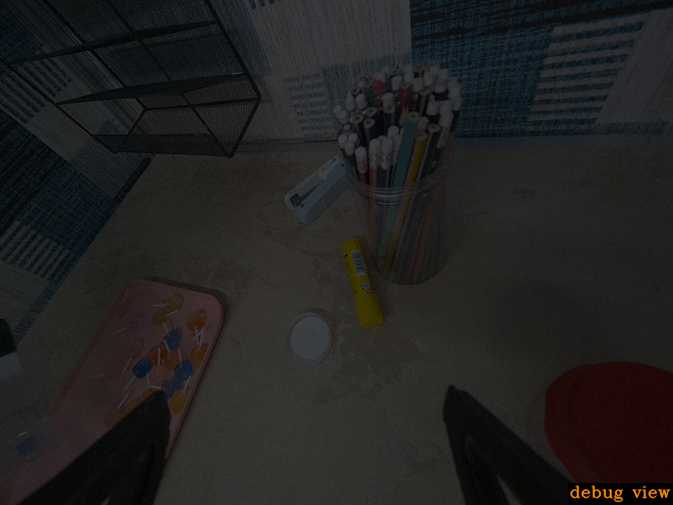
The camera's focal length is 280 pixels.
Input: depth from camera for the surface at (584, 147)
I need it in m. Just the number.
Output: 0.362
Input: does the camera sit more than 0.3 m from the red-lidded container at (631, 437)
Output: No
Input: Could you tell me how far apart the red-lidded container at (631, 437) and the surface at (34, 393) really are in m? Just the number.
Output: 0.667
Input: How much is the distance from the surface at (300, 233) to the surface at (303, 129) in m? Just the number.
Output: 0.214
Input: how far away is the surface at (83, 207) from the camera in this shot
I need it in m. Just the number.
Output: 0.579
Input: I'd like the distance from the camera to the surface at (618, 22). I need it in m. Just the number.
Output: 0.303
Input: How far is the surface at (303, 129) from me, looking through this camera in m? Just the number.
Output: 0.516
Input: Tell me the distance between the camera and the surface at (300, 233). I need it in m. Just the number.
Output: 0.410
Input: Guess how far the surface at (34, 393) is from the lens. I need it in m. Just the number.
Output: 0.393
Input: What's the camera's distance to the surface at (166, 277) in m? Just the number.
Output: 0.438
